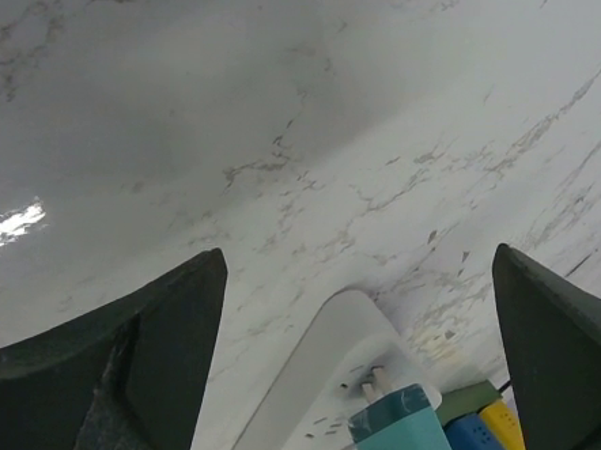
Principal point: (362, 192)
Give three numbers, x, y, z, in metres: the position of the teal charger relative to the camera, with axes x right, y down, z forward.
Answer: (0.017, 0.115, 0.250)
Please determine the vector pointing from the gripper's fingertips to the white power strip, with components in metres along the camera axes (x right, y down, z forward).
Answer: (-0.034, 0.112, 0.135)
